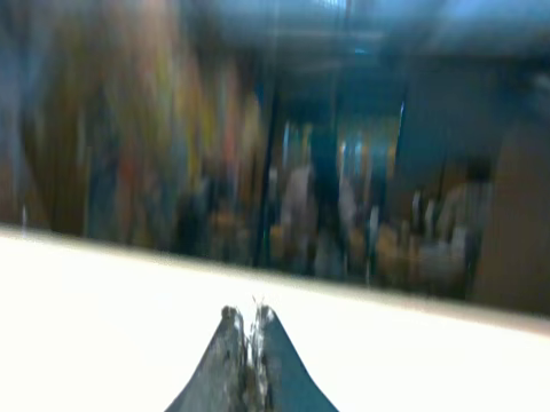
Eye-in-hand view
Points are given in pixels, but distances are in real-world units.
Let me check the distance from the point at 507,208 to the point at 25,258. Tell me briefly.

88.1 centimetres or so.

Let me check the distance from the point at 474,326 to the point at 207,230. Tell me briefly.

47.3 centimetres or so.

Let me check the distance from the point at 521,195 to the point at 162,327. Tell me briefly.

66.7 centimetres or so.

how far away is the point at 92,224 from the camera in this shot
Tell me briefly.

Estimated at 74.1 centimetres.

What distance is the point at 25,258 from the camera at? Tell me briefly.

It's 66.4 centimetres away.

Is the point at 474,326 less than 100 centimetres out from the lens? (Y/N)

Y

For this image, determine the depth of the point at 162,327. Tell me briefly.

That's 63.9 centimetres.

What's the distance from my viewpoint to the point at 521,195? Tell me briefly.

The camera is 67.8 centimetres from the point at 521,195.

